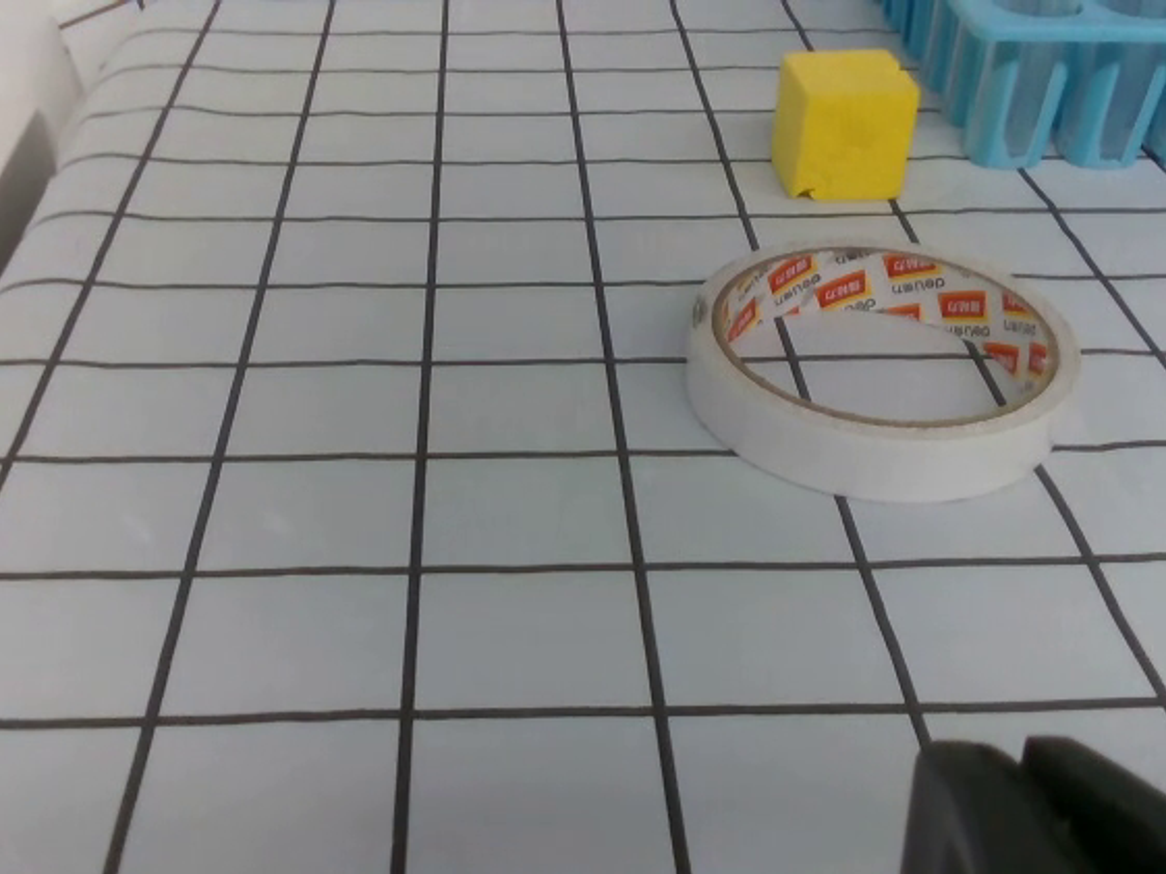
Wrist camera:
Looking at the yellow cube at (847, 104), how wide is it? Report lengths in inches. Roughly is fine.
2 in
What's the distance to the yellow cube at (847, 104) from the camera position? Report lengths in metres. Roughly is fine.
0.40 m
